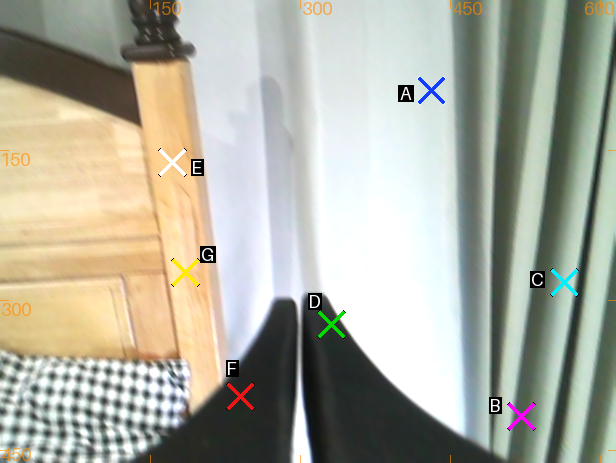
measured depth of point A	0.741 meters
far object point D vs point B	point B
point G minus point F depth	0.627 meters
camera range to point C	0.931 meters
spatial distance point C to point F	0.986 meters
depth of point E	0.650 meters
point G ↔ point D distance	0.629 meters
